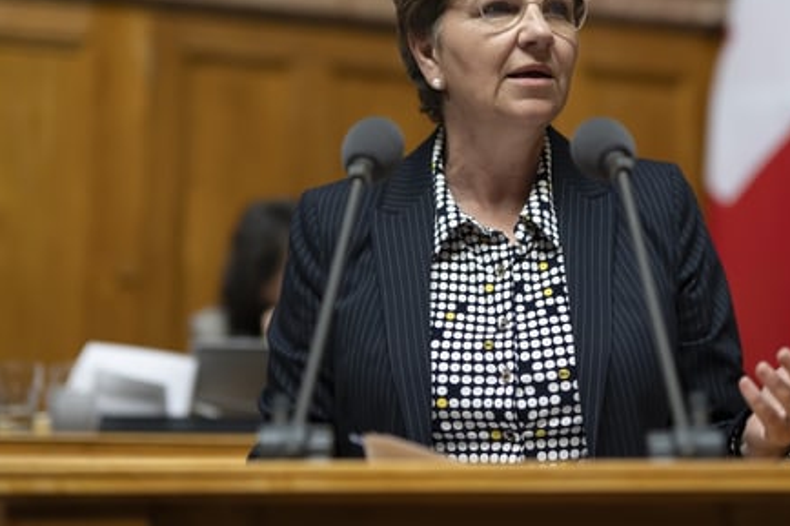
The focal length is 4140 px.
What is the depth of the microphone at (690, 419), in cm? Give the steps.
Edge pixels: (587, 120), (691, 458)
Real span across the line of sight ≈ 29.9 cm
Span in the image = √((691 - 587)² + (458 - 120)²) = 354 px
Depth = focal length × real span / span in the image = 4140 × 29.9 / 354 = 349.7 cm
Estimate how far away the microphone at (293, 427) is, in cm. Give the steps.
Edge pixels: (377, 116), (291, 458)
Real span across the line of sight ≈ 29.5 cm
Span in the image = √((377 - 291)² + (458 - 116)²) = 353 px
Depth = focal length × real span / span in the image = 4140 × 29.5 / 353 = 346.0 cm
